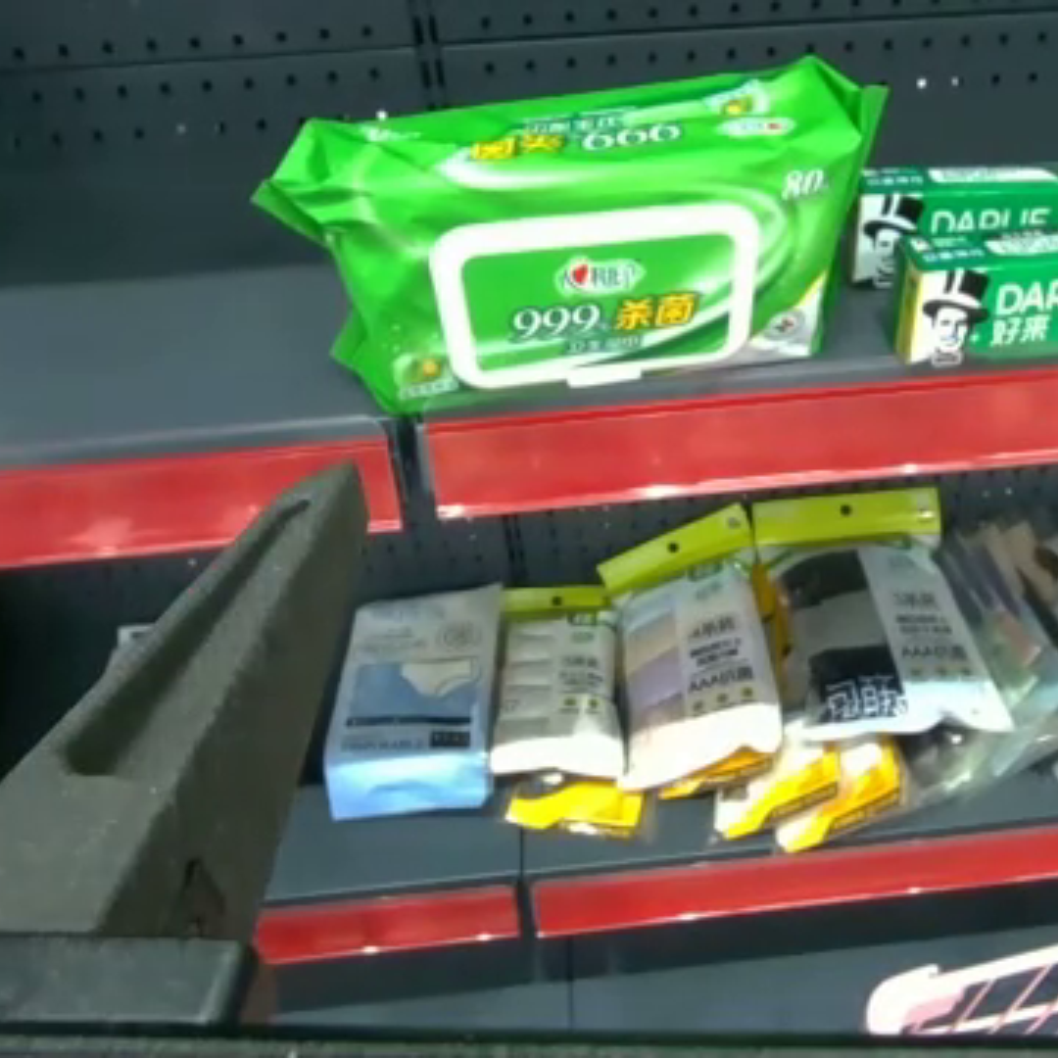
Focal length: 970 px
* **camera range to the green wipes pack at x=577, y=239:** 32.1 centimeters
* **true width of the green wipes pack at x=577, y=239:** 10.2 centimeters
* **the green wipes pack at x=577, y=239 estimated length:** 17.5 centimeters
